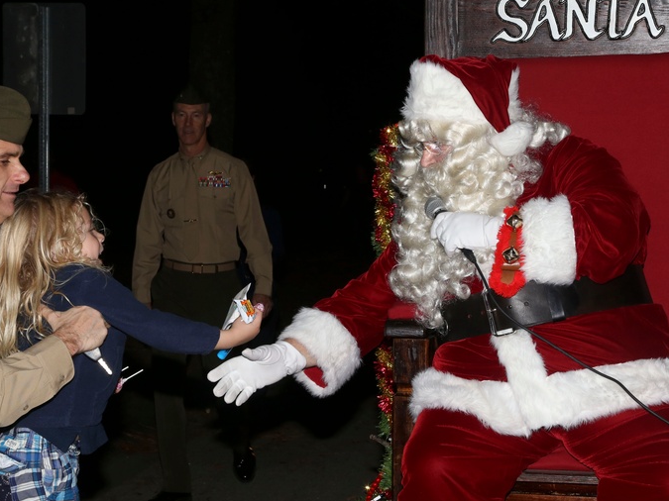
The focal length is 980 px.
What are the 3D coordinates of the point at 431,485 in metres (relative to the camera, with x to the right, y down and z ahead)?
(0.30, 0.73, 3.03)

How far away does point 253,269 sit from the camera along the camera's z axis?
6.15 meters

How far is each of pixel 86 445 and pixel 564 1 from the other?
102 inches

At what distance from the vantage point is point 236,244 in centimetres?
620

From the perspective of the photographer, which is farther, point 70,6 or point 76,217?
point 70,6

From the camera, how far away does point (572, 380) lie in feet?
10.2

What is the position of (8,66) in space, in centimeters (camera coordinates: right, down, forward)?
(-186, -105, 563)

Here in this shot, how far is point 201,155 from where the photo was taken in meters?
6.14

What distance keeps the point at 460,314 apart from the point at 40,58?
11.0 ft

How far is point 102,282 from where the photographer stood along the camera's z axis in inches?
125

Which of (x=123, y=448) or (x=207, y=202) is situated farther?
(x=123, y=448)

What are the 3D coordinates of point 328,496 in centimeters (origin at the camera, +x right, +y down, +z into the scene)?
(-4, 153, 605)

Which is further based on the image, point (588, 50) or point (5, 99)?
point (588, 50)

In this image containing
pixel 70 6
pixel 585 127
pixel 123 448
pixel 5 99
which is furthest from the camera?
pixel 123 448

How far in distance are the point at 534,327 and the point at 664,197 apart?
0.95m

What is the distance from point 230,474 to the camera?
6454 millimetres

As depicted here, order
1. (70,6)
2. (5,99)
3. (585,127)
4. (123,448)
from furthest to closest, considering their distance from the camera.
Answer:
(123,448) > (70,6) > (585,127) > (5,99)

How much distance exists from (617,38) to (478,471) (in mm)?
2004

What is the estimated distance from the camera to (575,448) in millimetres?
3106

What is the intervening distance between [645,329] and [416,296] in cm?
79

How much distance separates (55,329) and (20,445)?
386 millimetres

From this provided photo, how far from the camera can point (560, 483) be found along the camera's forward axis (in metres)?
3.18

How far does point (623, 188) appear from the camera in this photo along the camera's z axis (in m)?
3.13
